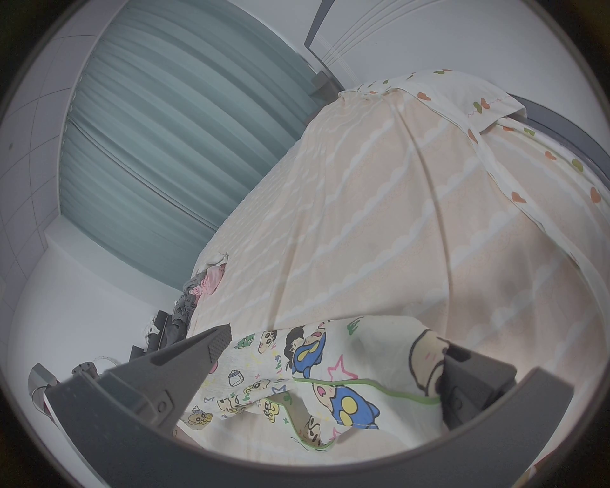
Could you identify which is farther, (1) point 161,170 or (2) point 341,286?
(1) point 161,170

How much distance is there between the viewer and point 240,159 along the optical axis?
4.167 feet

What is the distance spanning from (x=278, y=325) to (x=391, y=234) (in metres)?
0.249

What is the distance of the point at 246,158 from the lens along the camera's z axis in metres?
1.278

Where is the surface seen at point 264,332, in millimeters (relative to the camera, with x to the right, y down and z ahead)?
(-73, 160, 273)

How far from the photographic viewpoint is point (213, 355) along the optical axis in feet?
0.225

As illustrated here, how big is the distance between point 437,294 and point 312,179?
376 millimetres

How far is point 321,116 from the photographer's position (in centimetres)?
51.5

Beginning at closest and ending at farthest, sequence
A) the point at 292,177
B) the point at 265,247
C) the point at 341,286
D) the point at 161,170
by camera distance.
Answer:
the point at 341,286 < the point at 265,247 < the point at 292,177 < the point at 161,170

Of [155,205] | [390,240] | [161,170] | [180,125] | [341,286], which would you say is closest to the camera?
[390,240]

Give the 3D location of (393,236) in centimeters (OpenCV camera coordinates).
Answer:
(11.6, -1.0, 19.7)

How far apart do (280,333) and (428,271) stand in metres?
0.220

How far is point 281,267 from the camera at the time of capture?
0.358 metres

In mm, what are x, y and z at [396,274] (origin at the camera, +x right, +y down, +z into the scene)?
(110, 36, 178)

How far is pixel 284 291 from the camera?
31.8 centimetres

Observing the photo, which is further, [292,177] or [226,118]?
[226,118]

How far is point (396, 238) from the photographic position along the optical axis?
0.193 meters

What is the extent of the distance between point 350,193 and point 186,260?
94.07 inches

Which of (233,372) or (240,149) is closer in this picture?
(233,372)

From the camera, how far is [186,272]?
6.795 feet

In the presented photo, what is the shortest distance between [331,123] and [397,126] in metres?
0.243

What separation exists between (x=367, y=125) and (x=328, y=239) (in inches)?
8.51

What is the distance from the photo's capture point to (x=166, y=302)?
2.008 m
